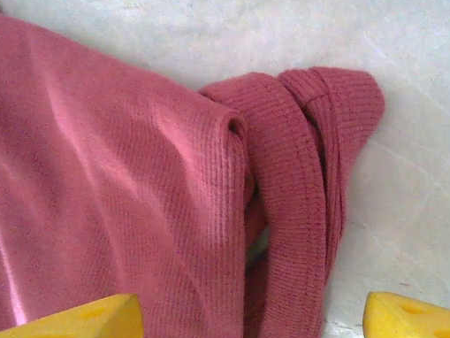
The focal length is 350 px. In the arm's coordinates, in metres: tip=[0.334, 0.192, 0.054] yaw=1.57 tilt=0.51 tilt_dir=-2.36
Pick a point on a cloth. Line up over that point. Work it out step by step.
Cloth: pixel (141, 143)
Spot straight below the gripper: (281, 275)
Gap right in the image: about -0.045 m
Gap up in the image: about 0.045 m
Image right, in the arm's axes = (cos(yaw), sin(yaw)) = (cos(1.57), sin(1.57)) = (0.001, 1.000)
Image up, in the arm's axes = (-sin(yaw), cos(yaw)) = (-1.000, 0.001)
Move = gap right * image right + gap up * image up = -0.045 * (0.001, 1.000) + 0.045 * (-1.000, 0.001) = (-0.045, -0.045) m
Target = tip + move = (0.334, 0.192) + (-0.045, -0.045) = (0.289, 0.147) m
Length of the move = sqrt((-0.045)^2 + (-0.045)^2) = 0.064 m
Already lined up (within 0.02 m)? 0.064 >= 0.02, so no
